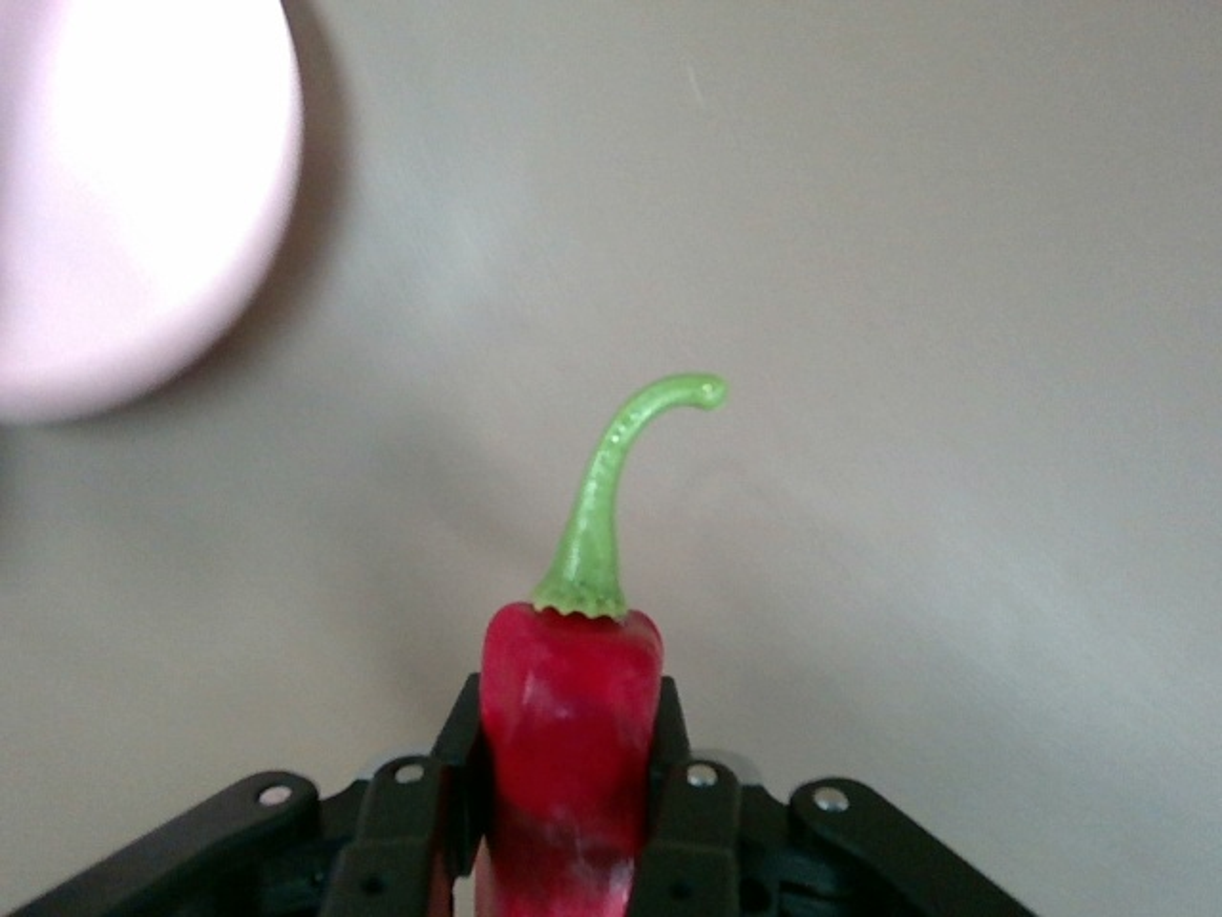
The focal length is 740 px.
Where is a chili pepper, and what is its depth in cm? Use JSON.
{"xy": [569, 677], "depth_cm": 12.6}
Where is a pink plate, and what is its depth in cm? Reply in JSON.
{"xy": [149, 113], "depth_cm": 25.1}
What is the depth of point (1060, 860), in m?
0.27
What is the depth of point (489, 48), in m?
0.26
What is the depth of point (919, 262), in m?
0.26
